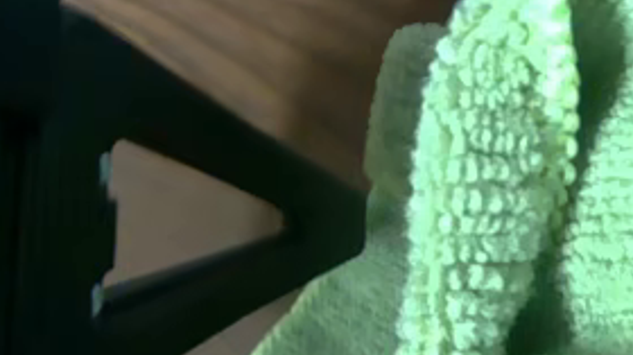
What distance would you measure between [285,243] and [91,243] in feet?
0.153

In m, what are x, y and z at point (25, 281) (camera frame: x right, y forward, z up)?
(-0.039, 0.109, -0.014)

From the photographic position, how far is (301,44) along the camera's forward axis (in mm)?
233

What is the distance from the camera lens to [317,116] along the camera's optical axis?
22.0 cm

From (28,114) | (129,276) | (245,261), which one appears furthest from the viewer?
(129,276)

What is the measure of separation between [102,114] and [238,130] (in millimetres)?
28

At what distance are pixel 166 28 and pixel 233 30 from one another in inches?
1.33

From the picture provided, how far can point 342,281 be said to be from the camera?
17.6cm

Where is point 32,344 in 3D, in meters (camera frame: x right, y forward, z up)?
(-0.039, 0.111, -0.024)

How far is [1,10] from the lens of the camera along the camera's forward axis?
9.5 cm

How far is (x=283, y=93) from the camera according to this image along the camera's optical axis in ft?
0.759

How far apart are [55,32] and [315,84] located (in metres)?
0.129

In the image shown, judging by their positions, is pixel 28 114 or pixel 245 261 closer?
pixel 28 114

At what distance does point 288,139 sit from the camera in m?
0.224

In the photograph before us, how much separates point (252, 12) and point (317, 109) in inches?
2.01

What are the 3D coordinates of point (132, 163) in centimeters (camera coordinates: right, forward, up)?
(-6.0, 26.2, 0.4)

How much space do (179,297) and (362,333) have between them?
0.050 metres

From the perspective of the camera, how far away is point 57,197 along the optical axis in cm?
11.1

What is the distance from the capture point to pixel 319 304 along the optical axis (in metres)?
0.177

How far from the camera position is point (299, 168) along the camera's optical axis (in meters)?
0.151

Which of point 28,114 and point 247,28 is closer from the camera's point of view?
point 28,114

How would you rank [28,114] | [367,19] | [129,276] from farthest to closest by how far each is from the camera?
[129,276] > [367,19] > [28,114]

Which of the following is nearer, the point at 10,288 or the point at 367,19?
the point at 10,288
